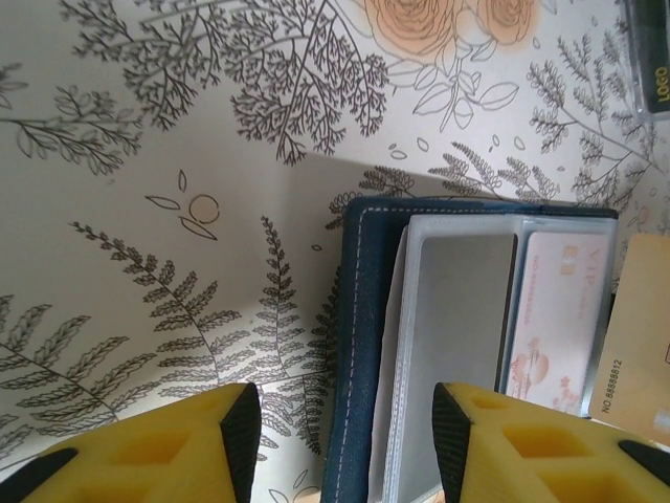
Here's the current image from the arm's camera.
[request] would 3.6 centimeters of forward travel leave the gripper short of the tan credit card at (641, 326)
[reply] Yes.
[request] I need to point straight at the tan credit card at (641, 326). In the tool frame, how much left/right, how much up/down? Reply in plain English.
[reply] To center the tan credit card at (641, 326) on the tool axis, the gripper moves 12.6 centimeters right and 3.1 centimeters down.
